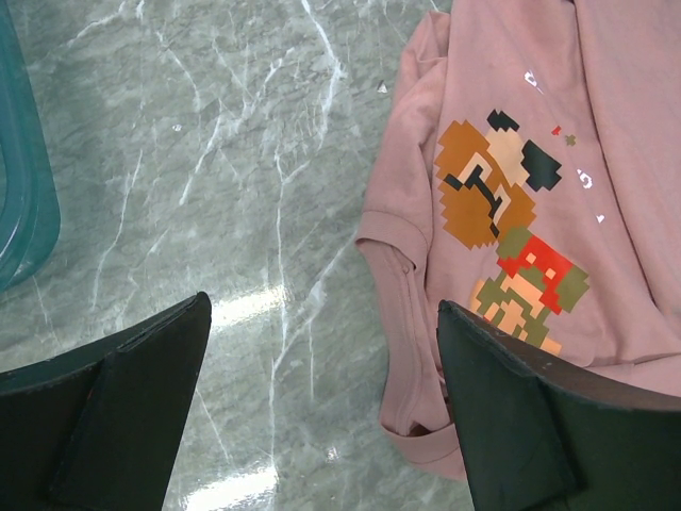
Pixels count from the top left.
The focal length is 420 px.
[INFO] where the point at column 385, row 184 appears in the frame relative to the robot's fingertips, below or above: above
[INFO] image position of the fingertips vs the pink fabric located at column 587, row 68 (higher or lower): lower
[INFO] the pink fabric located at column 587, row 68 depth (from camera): 37.4 cm
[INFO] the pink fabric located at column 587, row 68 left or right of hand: right
